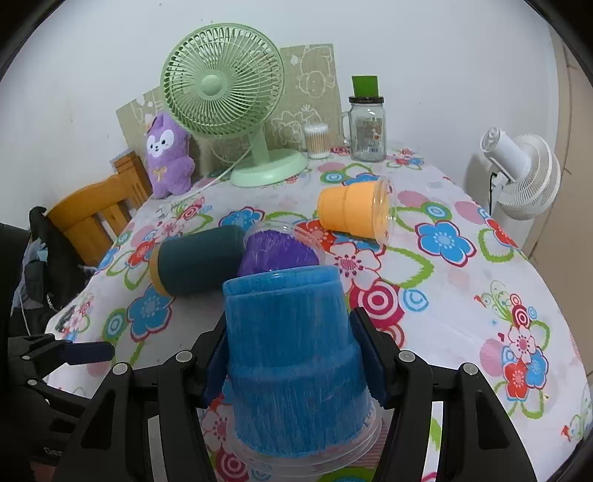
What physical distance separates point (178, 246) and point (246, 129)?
0.249 meters

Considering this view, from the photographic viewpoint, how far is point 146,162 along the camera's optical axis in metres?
0.525

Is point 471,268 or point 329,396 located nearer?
point 329,396

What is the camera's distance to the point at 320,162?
0.471 m

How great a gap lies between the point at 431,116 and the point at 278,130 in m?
0.437

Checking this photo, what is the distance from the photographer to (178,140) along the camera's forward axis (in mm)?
436

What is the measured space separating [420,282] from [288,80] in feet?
1.690

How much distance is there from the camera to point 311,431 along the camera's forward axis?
0.067 meters

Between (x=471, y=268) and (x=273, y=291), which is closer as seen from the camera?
(x=273, y=291)

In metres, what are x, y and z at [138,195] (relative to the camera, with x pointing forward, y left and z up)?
(0.538, 0.457, 0.169)

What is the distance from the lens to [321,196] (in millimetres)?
261

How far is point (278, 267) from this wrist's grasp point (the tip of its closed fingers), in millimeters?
51

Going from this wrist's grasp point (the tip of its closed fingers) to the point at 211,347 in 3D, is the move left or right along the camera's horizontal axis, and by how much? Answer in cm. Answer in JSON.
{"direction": "left", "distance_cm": 3.4}

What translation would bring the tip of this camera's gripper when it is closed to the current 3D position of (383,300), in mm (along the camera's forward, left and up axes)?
(70, -82, -7)

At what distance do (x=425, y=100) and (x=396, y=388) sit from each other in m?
0.686

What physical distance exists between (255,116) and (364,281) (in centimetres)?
31.0

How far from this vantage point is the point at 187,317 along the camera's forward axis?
222mm

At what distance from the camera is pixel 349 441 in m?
0.070

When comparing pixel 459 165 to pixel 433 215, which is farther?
pixel 459 165

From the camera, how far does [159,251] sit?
0.721 ft

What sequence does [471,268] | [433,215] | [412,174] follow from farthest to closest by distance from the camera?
[412,174]
[433,215]
[471,268]

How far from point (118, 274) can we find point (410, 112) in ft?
2.504

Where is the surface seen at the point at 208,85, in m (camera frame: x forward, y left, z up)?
(0.258, 0.131, 0.255)

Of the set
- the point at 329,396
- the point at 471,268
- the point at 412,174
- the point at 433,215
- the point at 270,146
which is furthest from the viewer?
the point at 270,146

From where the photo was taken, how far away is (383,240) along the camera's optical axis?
0.839 feet

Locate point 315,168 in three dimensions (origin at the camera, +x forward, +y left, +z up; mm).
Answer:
(446, -43, 174)

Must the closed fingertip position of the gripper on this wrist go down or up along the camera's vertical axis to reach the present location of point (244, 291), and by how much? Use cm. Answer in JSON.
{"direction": "up", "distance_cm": 2.2}
